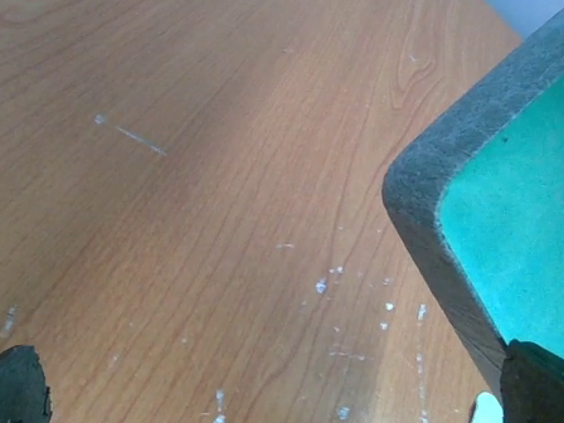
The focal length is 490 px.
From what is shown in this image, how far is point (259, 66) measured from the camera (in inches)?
11.07

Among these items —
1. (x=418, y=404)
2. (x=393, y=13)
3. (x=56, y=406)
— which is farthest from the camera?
(x=393, y=13)

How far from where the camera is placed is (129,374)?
167mm

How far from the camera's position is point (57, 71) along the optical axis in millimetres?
202

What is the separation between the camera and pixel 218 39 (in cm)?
27.0

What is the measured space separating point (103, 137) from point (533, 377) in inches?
6.88

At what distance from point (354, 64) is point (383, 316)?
179mm

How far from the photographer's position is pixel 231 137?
0.243 m

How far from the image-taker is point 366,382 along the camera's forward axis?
0.226 m

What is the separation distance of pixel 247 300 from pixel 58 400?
8.2cm

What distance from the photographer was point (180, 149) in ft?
0.729

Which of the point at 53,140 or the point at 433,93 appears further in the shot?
the point at 433,93

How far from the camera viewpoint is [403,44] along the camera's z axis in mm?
400

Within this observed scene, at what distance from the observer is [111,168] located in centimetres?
19.7

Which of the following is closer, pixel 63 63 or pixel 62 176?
pixel 62 176

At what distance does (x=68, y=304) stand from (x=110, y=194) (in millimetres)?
47

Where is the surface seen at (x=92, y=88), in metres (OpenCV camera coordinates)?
(-0.082, -0.053, 0.208)

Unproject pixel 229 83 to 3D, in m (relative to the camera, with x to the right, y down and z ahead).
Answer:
(-0.028, -0.068, 0.260)

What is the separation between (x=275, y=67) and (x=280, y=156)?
65 millimetres

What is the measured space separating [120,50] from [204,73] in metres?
0.045

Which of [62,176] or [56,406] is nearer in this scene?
[56,406]

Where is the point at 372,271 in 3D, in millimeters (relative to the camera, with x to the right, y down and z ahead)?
(47, 31, 260)

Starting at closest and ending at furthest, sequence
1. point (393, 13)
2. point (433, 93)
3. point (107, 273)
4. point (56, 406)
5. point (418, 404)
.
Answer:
point (56, 406) → point (107, 273) → point (418, 404) → point (433, 93) → point (393, 13)
